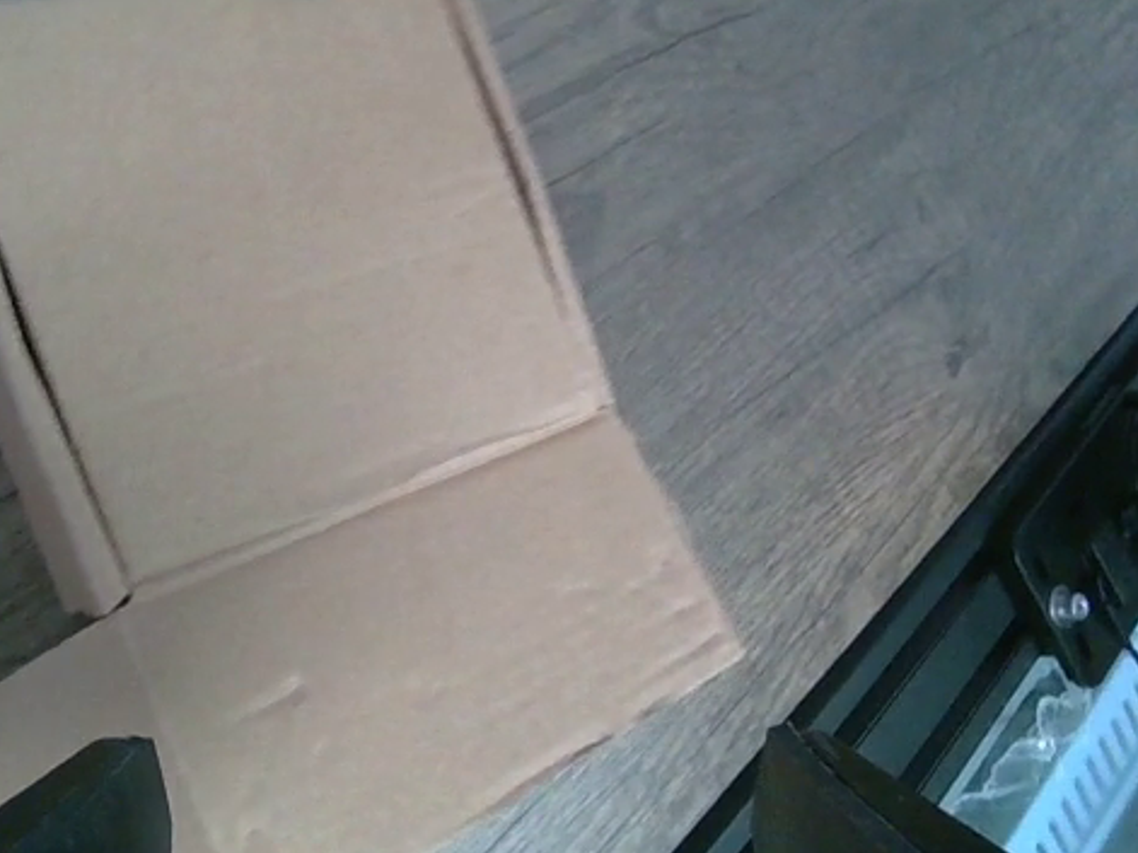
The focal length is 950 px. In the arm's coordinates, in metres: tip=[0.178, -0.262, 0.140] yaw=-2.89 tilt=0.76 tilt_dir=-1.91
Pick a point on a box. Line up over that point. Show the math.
Box: at (254, 269)
Spot straight below the gripper: (274, 725)
Error right in the picture ≈ -0.005 m
Error up in the picture ≈ 0.078 m
Picture right, in the arm's axes = (cos(yaw), sin(yaw)) = (cos(-2.89), sin(-2.89)) = (-0.969, -0.249)
Picture up, in the arm's axes = (-sin(yaw), cos(yaw)) = (0.249, -0.969)
Move = error right × picture right + error up × picture up = -0.005 × (-0.969, -0.249) + 0.078 × (0.249, -0.969) = (0.024, -0.074) m
New position = tip + move = (0.178, -0.262) + (0.024, -0.074) = (0.202, -0.336) m
Distance to move = √(0.024² + (-0.074)²) = 0.078 m
Lined up already (within 0.02 m)? 0.078 ≥ 0.02, so no
